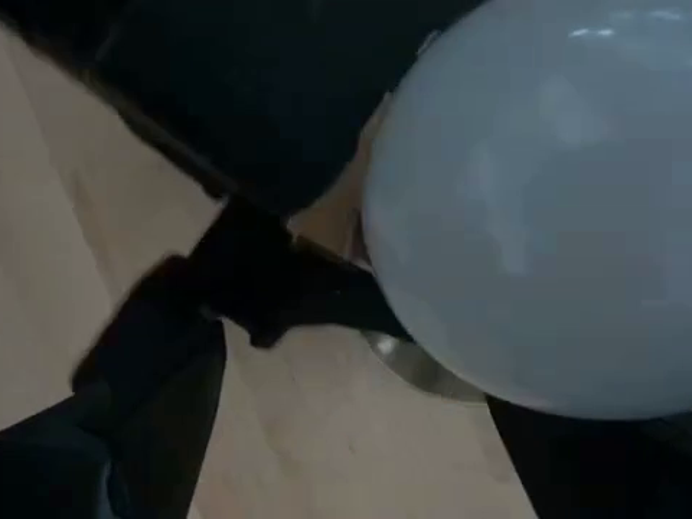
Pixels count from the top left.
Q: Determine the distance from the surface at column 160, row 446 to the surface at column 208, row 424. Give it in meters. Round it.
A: 0.02 m.
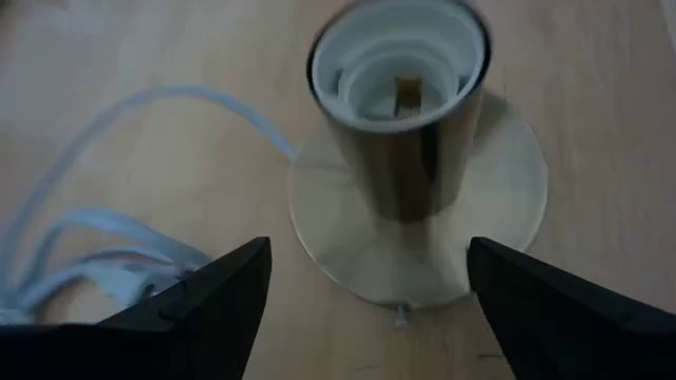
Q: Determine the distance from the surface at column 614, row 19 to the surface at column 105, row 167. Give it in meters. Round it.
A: 0.27 m.
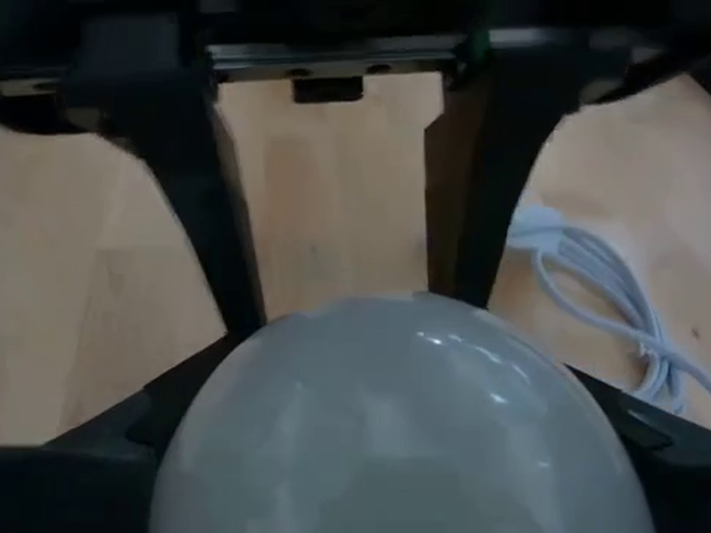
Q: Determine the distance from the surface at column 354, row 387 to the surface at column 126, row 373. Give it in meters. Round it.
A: 0.17 m.
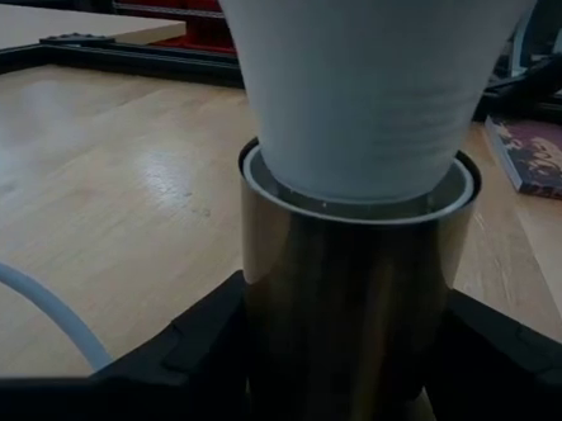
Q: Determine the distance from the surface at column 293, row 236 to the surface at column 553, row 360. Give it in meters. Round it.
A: 0.04 m.
